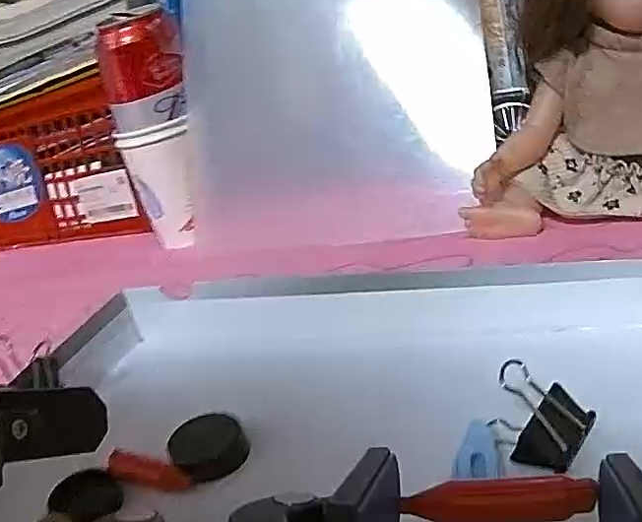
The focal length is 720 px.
Seen from the camera, the red plastic peg at (500, 502) lies at a depth of 14 centimetres.
The point at (67, 411) and the red plastic peg at (500, 502) sit about 11 centimetres from each other.
The camera is separated from the point at (67, 411) by 18 centimetres.
